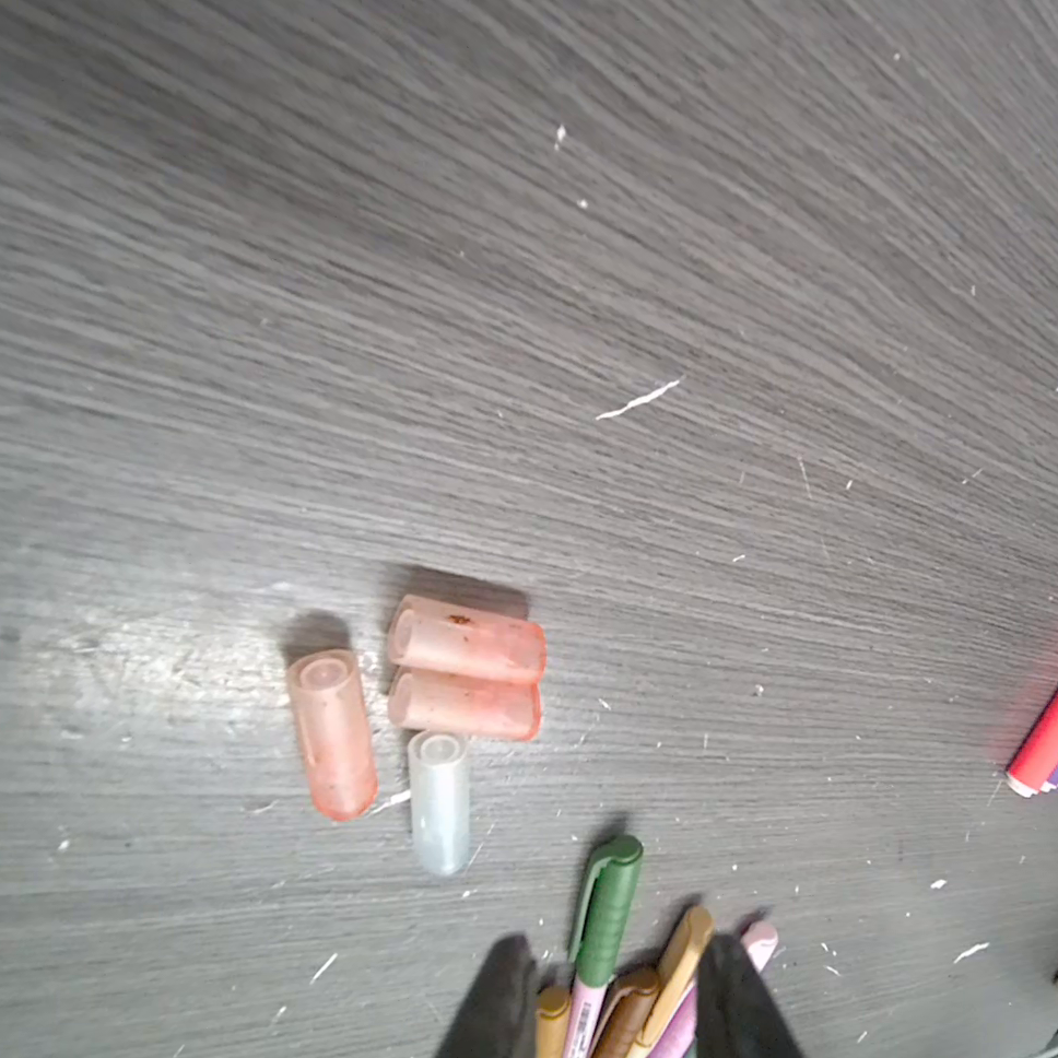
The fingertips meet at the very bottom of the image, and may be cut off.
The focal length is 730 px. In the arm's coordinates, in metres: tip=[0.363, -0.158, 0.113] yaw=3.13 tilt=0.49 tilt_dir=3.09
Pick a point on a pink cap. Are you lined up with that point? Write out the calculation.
Pink cap: at (326, 688)
Where the gripper would land: (410, 627)
Error right in the picture ≈ -0.020 m
Error up in the picture ≈ -0.007 m
Picture right, in the arm's axes = (cos(yaw), sin(yaw)) = (cos(3.13), sin(3.13)) = (-1.000, 0.012)
Picture up, in the arm's axes = (-sin(yaw), cos(yaw)) = (-0.012, -1.000)
Move = error right · picture right + error up · picture up = -0.020 · (-1.000, 0.012) + (-0.007) · (-0.012, -1.000) = (0.020, 0.007) m
New position = tip + move = (0.363, -0.158) + (0.020, 0.007) = (0.383, -0.151) m
Length of the move = √(0.020² + 0.007²) = 0.021 m
Lined up (within 0.02 m)? 0.021 ≥ 0.02, so no
